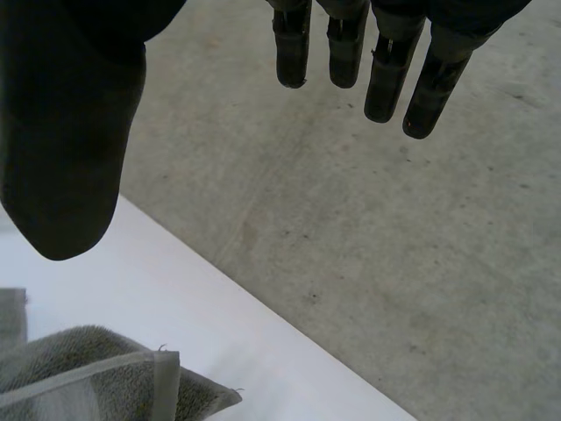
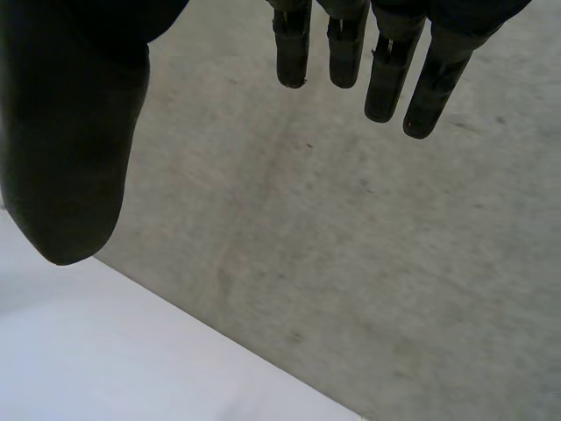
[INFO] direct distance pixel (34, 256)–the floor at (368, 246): 65.6 cm
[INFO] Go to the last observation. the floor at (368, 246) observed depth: 64.2 cm
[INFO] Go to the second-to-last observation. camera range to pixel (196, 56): 74.4 cm
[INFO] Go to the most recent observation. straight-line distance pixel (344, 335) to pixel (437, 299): 17.9 cm
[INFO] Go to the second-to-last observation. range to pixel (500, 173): 56.7 cm
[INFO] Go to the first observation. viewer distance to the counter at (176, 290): 61.4 cm
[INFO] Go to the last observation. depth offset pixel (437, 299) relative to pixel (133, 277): -15.3 cm
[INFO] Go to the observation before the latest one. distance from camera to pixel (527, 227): 55.7 cm
